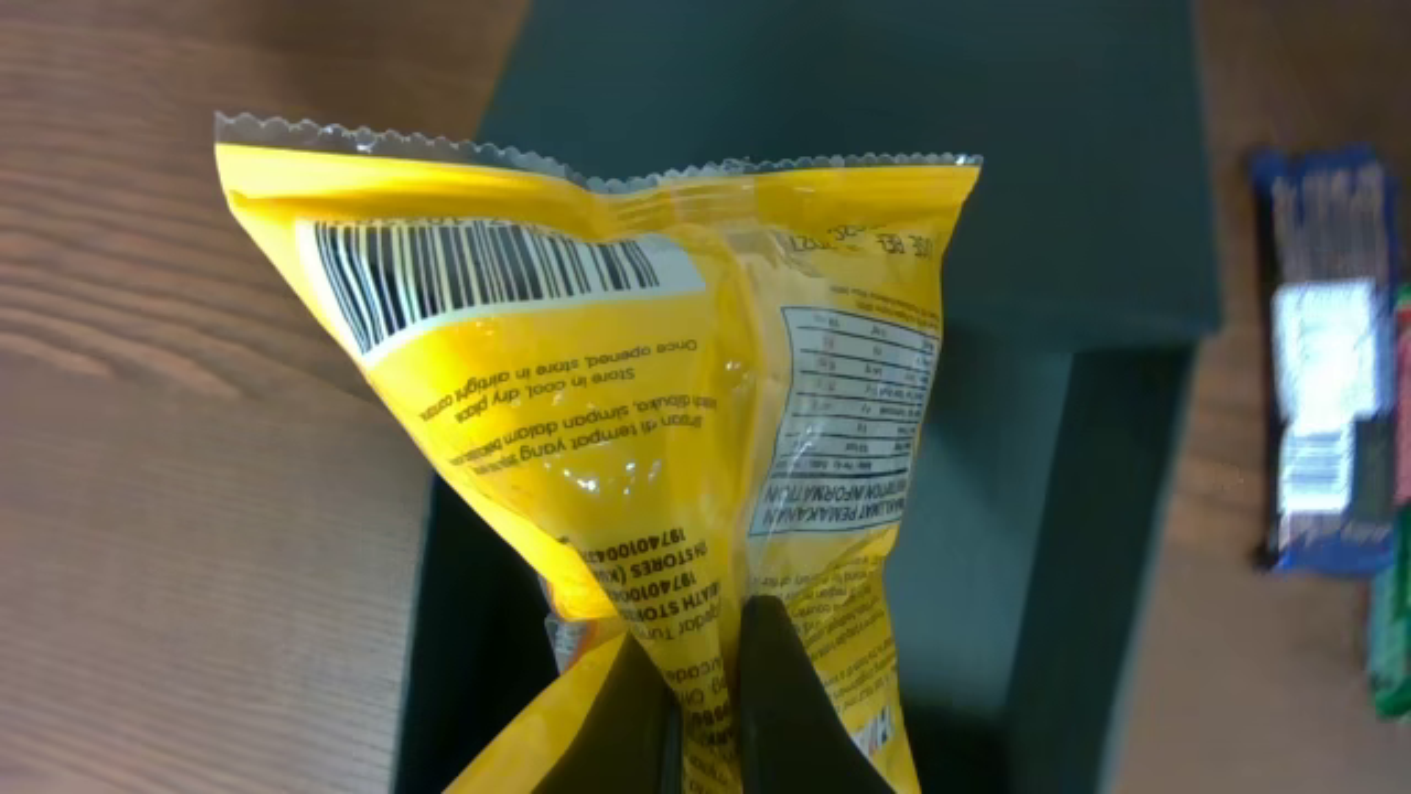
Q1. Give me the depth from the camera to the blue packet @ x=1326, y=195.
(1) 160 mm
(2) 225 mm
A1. (2)

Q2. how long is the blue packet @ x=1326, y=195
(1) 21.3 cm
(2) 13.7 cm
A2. (2)

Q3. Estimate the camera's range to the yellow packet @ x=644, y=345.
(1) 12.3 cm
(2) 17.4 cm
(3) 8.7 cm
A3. (3)

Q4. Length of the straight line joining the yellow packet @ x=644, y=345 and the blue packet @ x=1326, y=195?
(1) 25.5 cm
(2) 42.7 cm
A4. (1)

